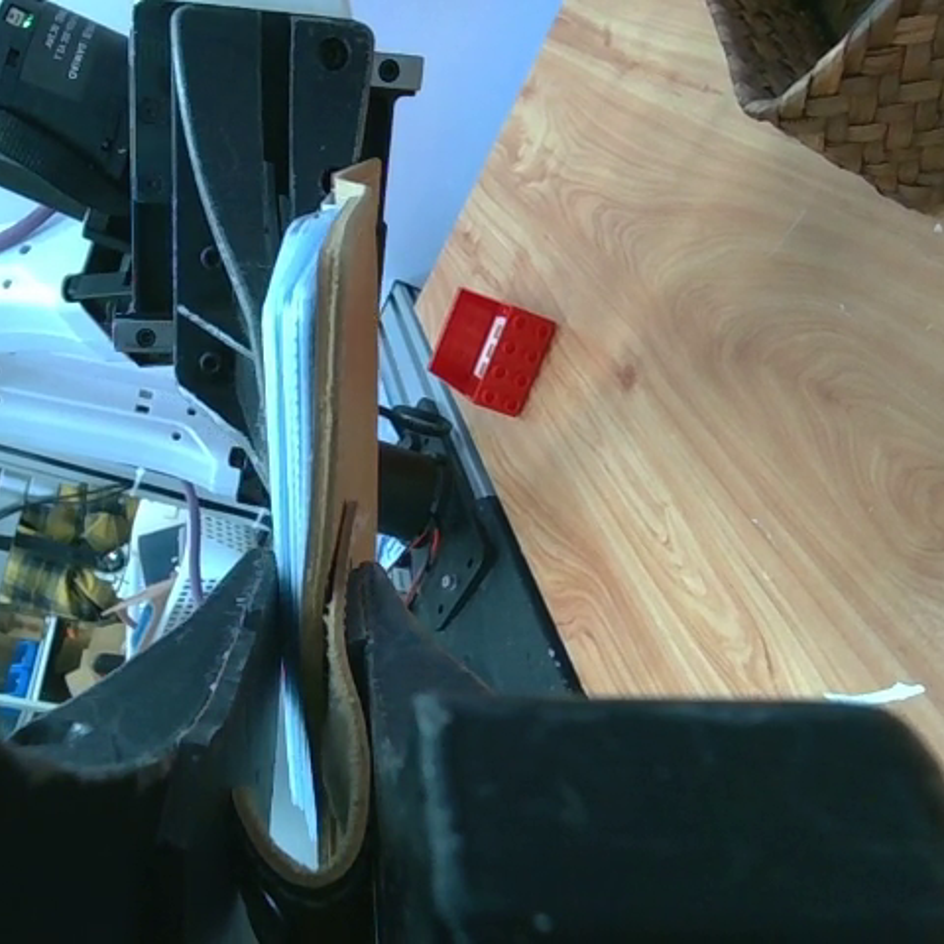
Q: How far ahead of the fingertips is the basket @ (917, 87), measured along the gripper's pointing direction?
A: About 16.7 cm.
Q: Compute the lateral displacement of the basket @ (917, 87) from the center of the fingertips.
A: For the basket @ (917, 87): 17.6 cm to the right.
